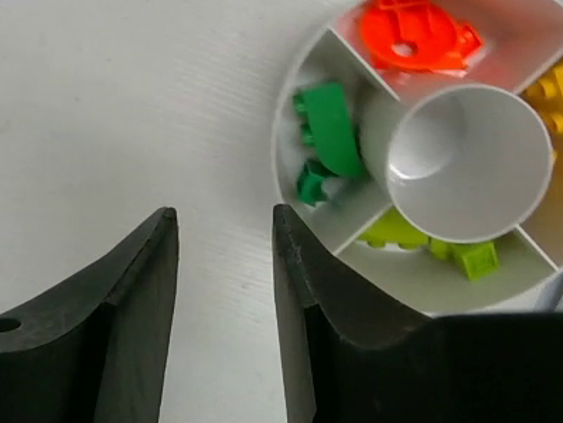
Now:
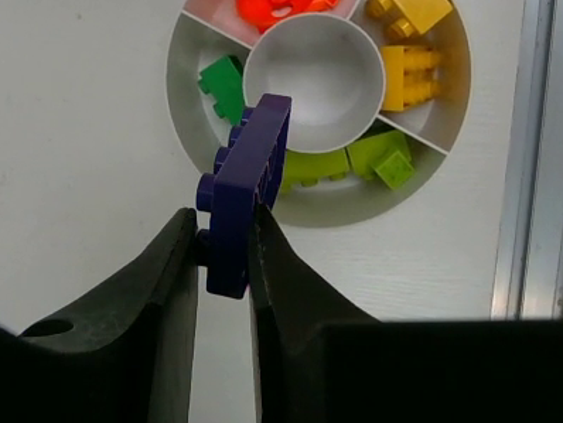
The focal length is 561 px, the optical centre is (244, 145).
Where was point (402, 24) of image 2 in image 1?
[557, 118]
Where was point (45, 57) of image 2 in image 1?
[102, 5]
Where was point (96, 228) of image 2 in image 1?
[101, 212]
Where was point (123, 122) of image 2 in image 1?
[171, 106]
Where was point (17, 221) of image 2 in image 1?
[9, 178]
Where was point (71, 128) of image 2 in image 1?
[107, 93]
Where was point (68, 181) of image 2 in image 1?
[84, 151]
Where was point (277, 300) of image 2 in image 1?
on the gripper
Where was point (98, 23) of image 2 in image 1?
out of view
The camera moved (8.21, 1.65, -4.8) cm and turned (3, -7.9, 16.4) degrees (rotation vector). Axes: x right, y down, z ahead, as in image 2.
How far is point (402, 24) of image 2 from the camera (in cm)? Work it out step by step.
In image 1: (557, 118)
Lens distortion: small
With the camera's turn undone = (557, 118) rotated by (-3, 7.9, -16.4) degrees = (646, 40)
Disparity in x = 646 - 402 = 244 px
Pixels from centre = 646 - 244 = 402 px
Depth = (focal length * move right - pixels from centre * move ahead) / disparity = (561 * 8.21 - 402 * (-4.8)) / 244 = (4605.81 - (-1929.6)) / 244 = 6535.41 / 244 = 26.8 cm
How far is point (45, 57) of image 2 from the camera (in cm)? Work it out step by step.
In image 1: (102, 5)
Lens distortion: small
With the camera's turn undone = (102, 5) rotated by (-3, 7.9, -16.4) degrees = (154, 72)
Disparity in x = 154 - 45 = 109 px
Pixels from centre = 154 - 244 = -90 px
Depth = (focal length * move right - pixels from centre * move ahead) / disparity = (561 * 8.21 - (-90) * (-4.8)) / 109 = (4605.81 - 432) / 109 = 4173.81 / 109 = 38.3 cm
